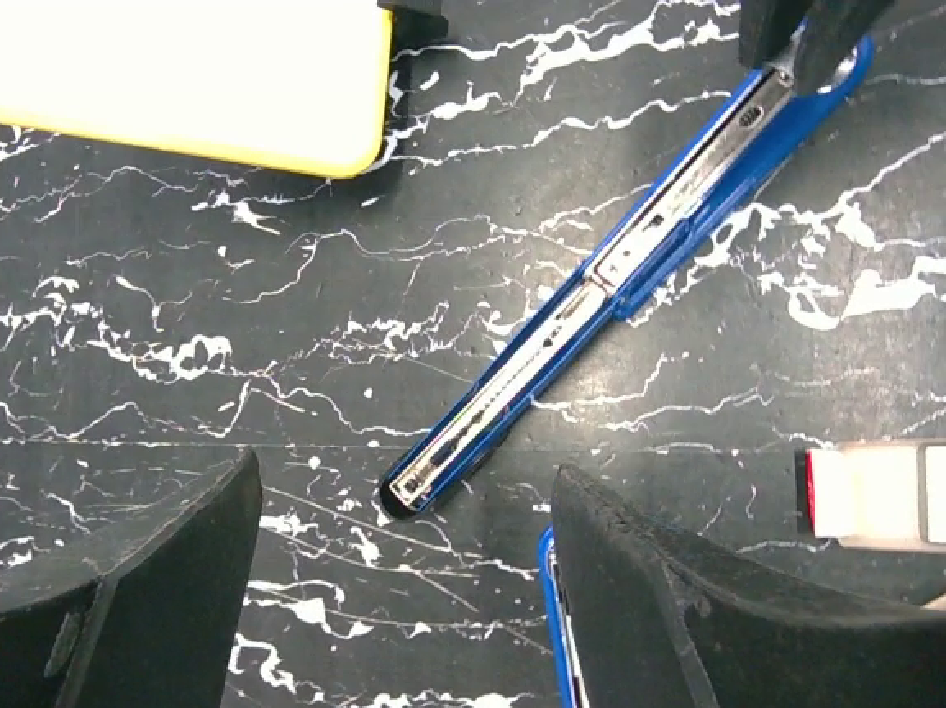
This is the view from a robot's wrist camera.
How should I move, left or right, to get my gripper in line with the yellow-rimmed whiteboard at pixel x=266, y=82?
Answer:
left
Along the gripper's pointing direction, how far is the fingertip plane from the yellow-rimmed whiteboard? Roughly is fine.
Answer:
225 mm
